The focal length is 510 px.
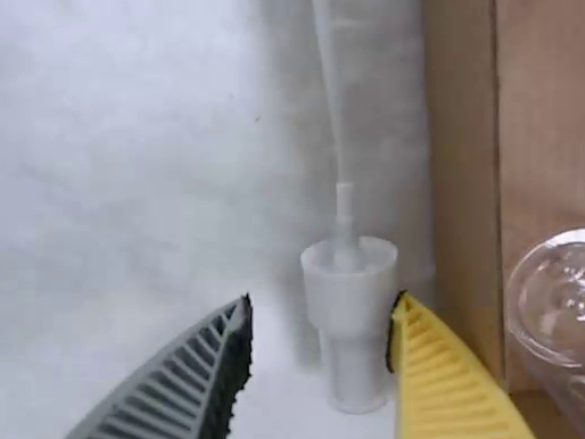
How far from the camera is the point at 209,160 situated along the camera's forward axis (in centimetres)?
13.8

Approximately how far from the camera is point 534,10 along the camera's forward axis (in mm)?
131

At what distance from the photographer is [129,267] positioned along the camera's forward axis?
0.144 metres

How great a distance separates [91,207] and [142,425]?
0.072 meters

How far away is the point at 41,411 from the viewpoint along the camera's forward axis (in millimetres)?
152

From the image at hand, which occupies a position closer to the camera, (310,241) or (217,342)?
(217,342)

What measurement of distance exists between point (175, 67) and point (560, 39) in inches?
3.84

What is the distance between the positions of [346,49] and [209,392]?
0.089 meters

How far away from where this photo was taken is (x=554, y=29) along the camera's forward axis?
5.16 inches

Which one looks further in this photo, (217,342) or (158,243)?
(158,243)

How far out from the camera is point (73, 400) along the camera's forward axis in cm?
15.2

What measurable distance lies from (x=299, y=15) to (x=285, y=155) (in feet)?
0.114

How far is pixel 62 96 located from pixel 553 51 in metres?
0.126

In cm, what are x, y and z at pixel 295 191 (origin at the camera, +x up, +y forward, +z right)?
(0.8, 14.0, 0.1)

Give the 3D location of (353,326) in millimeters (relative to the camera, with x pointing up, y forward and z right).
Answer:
(-26, 125, 15)

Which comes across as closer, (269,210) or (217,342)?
(217,342)

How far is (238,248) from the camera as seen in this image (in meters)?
0.143

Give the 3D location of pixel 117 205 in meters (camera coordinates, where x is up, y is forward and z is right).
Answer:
(0.004, 0.140, -0.047)

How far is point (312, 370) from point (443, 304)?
0.043 metres

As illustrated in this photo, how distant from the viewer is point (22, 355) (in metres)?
0.148

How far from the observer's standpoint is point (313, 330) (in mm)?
149
